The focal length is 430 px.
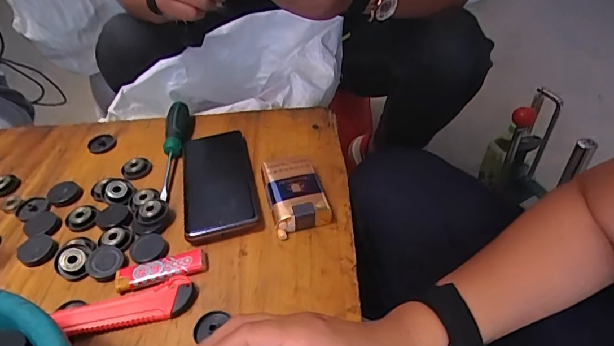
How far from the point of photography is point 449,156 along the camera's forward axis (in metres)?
1.822

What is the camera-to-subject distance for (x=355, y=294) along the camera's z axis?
1.211 feet

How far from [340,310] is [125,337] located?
0.179 meters

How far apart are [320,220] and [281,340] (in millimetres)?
170

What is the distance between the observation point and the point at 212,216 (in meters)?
0.425

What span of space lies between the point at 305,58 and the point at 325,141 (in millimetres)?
241

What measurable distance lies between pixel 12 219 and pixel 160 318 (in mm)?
238

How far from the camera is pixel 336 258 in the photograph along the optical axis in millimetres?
399

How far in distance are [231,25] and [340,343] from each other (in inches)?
25.50

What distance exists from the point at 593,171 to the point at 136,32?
2.377 ft

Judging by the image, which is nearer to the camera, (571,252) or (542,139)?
(571,252)

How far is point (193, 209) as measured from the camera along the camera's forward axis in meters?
0.435

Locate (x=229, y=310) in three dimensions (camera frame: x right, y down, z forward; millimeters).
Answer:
(-66, 116, 363)

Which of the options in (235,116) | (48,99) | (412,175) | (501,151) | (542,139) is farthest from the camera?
(48,99)

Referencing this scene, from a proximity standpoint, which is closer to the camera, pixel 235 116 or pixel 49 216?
pixel 49 216

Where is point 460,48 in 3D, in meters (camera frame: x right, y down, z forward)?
(0.240, -0.193, 0.670)

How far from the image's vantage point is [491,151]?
1015mm

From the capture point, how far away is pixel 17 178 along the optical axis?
0.524 meters

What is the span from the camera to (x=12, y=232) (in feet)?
1.500

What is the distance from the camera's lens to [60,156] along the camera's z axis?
1.793 ft

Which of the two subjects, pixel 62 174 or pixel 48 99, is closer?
pixel 62 174

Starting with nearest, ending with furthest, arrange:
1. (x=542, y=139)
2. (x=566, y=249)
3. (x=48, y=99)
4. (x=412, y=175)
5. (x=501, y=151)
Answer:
(x=566, y=249)
(x=412, y=175)
(x=542, y=139)
(x=501, y=151)
(x=48, y=99)

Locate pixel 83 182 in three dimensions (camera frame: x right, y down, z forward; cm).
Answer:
(-26.5, 1.2, 50.9)
